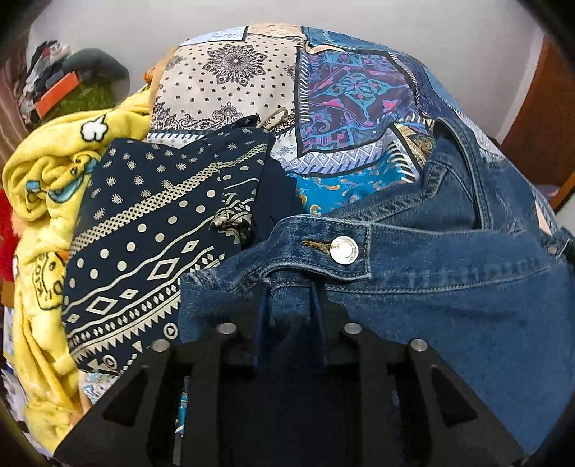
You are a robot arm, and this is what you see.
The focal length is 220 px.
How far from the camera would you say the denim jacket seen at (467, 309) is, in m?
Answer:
Close to 0.098 metres.
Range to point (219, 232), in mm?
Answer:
Its depth is about 144 millimetres.
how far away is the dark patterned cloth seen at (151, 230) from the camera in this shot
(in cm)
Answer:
It's roughly 15.3 centimetres from the lens.
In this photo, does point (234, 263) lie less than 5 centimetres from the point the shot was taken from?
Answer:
Nope.
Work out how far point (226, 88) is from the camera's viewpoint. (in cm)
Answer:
Approximately 28.2 centimetres.
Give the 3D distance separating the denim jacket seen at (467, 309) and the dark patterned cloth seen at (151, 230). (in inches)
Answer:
It comes to 9.2 inches.
